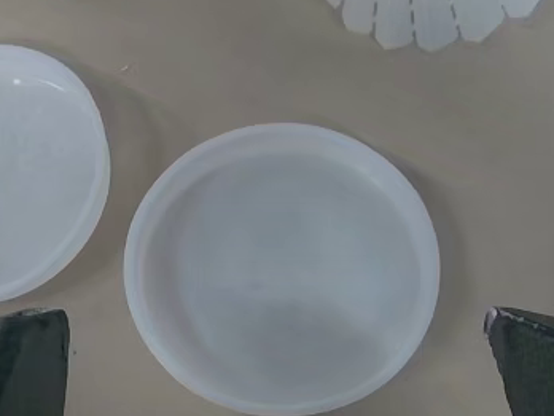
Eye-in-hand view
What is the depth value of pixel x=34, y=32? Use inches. 6.4
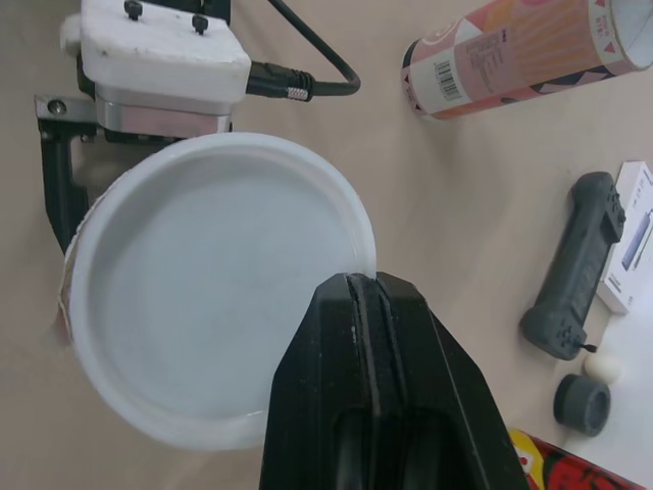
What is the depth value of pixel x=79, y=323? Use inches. 3.0
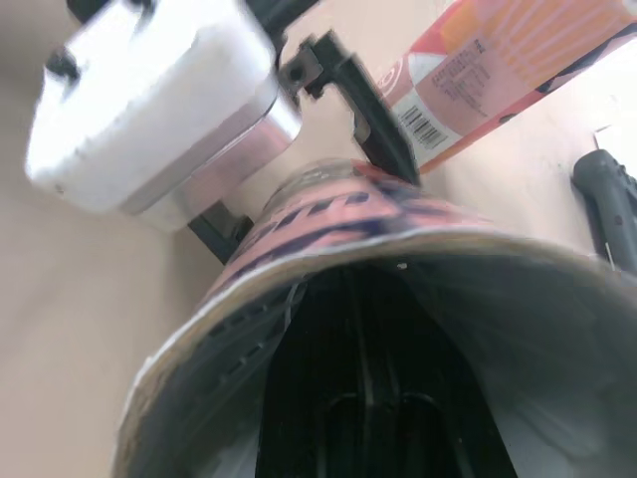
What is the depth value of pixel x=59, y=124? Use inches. 2.5
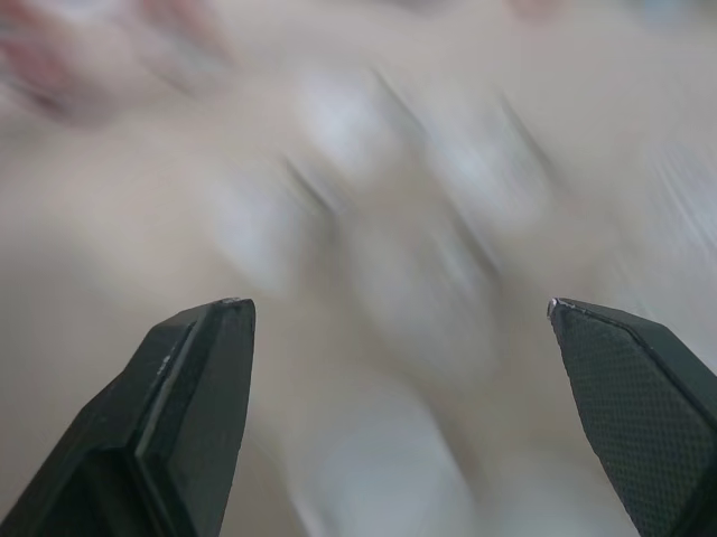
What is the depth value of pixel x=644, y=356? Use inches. 2.7
